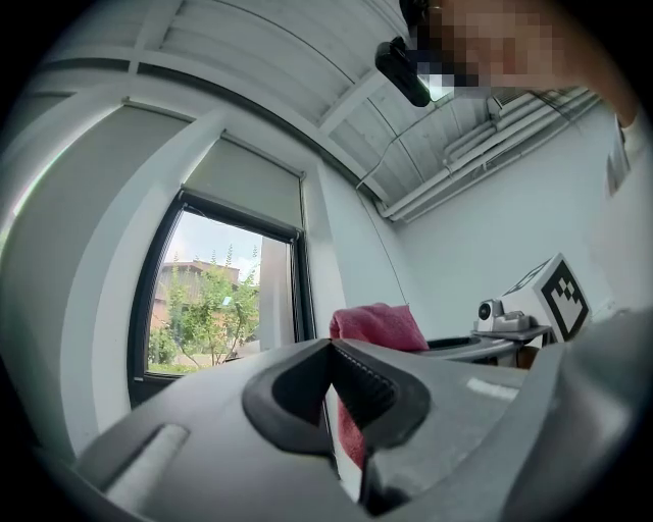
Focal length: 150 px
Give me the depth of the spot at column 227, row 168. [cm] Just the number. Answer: 75.2
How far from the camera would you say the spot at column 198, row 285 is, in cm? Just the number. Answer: 208.7
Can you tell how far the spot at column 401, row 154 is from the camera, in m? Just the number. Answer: 1.495
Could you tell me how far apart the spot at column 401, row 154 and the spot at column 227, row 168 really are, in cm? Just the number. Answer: 179.2
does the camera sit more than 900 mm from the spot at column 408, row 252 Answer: yes
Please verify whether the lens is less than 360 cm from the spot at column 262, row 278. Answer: yes
